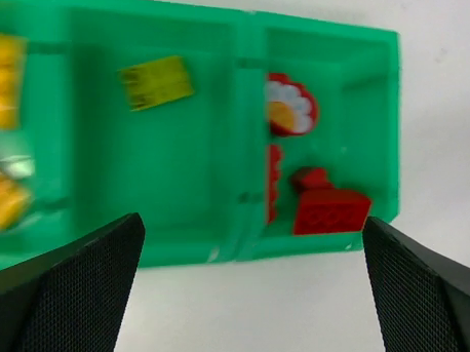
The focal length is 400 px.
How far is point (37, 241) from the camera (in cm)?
22.9
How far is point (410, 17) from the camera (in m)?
0.39
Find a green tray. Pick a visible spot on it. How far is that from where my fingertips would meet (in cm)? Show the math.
Where the fingertips would meet: at (251, 221), depth ≈ 14.9 cm
Green tray: at (181, 163), depth ≈ 32.4 cm
Forward = object depth - fingertip depth = 32.4 - 14.9 = 17.5 cm
Right of the fingertips ≈ -6.3 cm
Down from the fingertips ≈ -2.6 cm
Straight-line distance = sqrt(forward^2 + right^2 + down^2) = sqrt(17.5^2 + (-6.3)^2 + (-2.6)^2) = 18.8 cm
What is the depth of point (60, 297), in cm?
9.2
